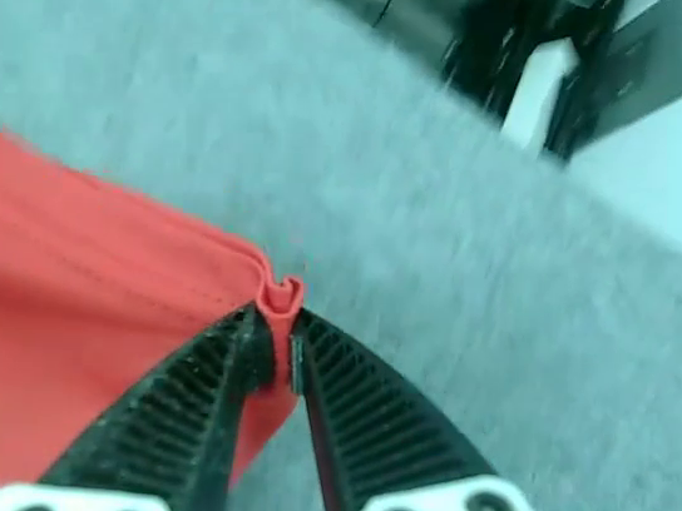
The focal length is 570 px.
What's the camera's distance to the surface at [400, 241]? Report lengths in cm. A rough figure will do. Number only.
28
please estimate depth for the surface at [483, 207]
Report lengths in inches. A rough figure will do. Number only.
12
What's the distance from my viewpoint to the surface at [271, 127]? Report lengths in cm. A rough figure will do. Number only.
27
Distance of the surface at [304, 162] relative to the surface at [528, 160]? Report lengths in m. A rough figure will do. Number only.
0.13
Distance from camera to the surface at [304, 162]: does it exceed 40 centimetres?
No.
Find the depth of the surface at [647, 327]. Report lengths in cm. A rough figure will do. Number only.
31
